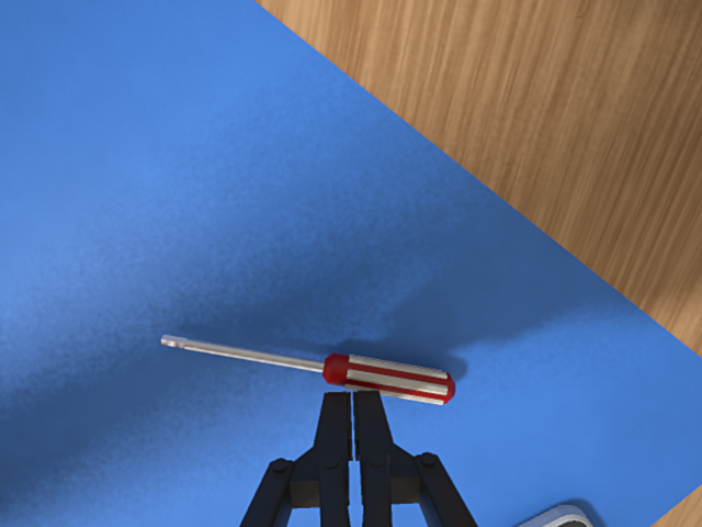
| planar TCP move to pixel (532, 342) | 7.9 cm to the right, then 2.0 cm up. |
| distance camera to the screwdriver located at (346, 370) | 14.3 cm. |
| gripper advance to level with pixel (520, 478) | 1.5 cm. |
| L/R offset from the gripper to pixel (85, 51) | 9.5 cm to the left. |
